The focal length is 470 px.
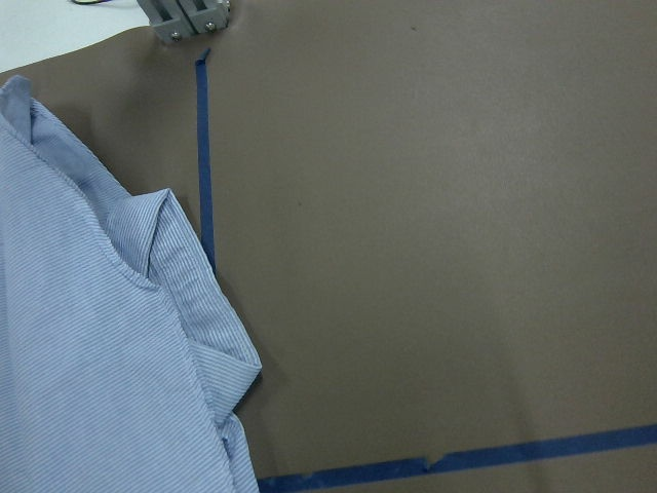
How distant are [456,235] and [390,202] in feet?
0.169

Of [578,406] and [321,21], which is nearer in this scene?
[578,406]

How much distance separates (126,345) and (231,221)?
11.5 cm

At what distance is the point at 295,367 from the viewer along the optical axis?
1.019ft

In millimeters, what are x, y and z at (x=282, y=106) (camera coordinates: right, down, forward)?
(-38, -113, 386)

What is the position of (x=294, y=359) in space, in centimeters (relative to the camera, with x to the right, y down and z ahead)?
(-2.4, 7.6, 31.2)

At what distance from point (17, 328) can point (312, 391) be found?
0.222 meters

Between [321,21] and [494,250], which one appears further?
[321,21]

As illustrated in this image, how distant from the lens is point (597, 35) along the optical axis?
1.151ft

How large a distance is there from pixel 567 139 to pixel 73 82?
42.8cm

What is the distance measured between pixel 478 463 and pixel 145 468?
0.674 feet

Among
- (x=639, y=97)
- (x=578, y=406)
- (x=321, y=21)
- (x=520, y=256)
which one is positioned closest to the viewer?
(x=578, y=406)

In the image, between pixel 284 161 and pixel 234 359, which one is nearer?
pixel 234 359

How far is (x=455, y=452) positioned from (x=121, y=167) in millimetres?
333

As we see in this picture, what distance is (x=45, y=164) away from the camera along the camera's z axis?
364 millimetres

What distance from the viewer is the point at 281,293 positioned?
1.088 ft

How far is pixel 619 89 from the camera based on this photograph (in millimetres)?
333

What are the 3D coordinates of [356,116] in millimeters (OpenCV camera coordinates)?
(21, -100, 368)

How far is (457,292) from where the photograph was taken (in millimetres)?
307

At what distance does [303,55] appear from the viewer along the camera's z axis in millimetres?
399

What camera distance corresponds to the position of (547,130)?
0.333 m

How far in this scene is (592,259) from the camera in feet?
0.977

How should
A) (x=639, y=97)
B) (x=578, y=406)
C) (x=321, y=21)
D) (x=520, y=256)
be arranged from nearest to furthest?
(x=578, y=406) < (x=520, y=256) < (x=639, y=97) < (x=321, y=21)
